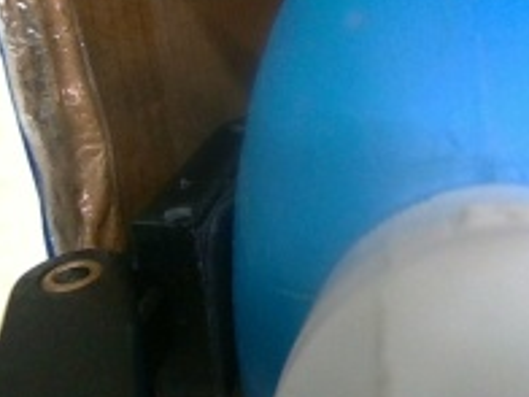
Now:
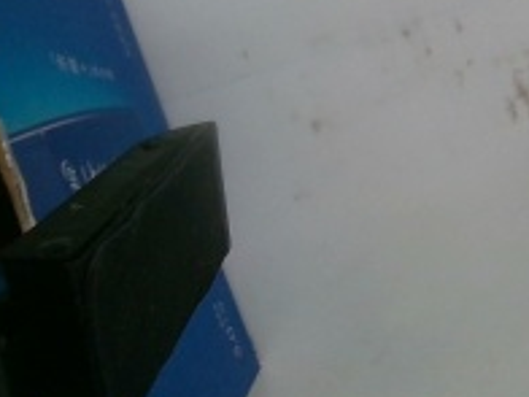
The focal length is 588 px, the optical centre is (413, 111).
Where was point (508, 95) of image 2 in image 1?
out of view
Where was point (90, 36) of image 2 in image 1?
out of view
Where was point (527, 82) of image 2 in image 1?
out of view
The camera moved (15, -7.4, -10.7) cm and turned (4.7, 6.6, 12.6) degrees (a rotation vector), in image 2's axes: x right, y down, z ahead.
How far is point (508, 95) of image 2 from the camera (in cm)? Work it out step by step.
In image 1: out of view, so can't triangulate
Depth ~ 35.6 cm
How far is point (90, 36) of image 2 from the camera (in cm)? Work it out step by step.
In image 1: out of view, so can't triangulate
Depth ~ 26.7 cm
